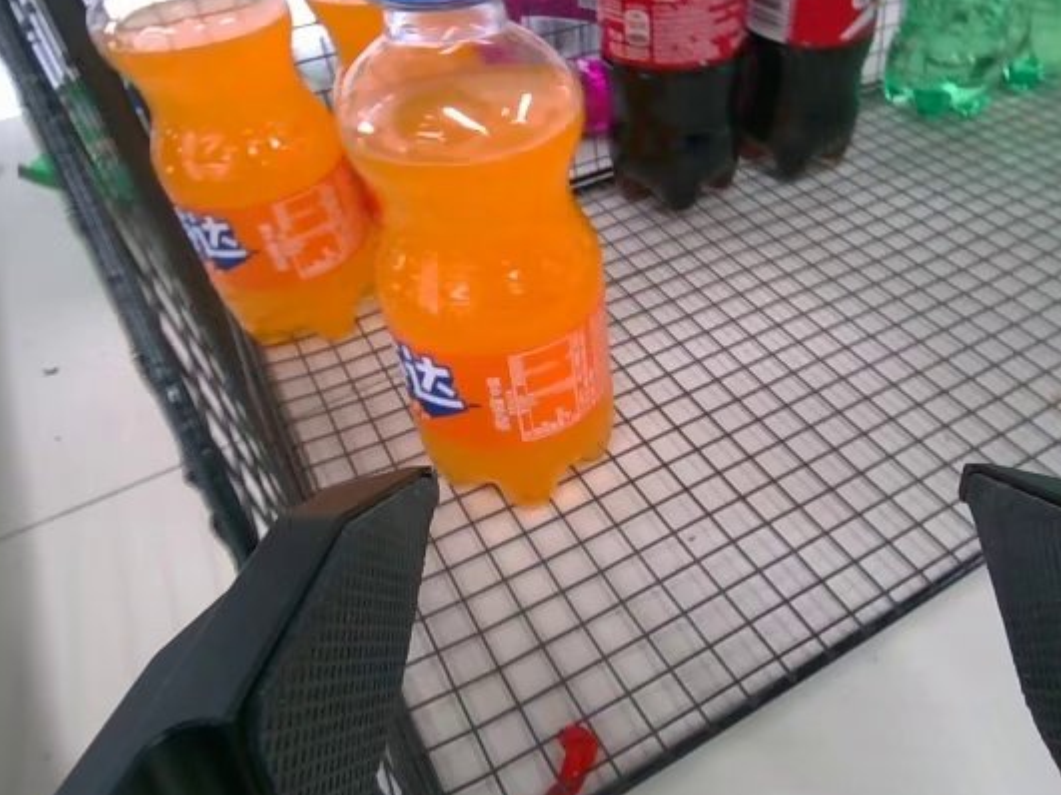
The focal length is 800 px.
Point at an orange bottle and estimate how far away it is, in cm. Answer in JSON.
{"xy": [488, 268], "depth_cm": 19.5}
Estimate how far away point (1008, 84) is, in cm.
45.6
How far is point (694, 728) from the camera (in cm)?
19.8
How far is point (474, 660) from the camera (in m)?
0.215
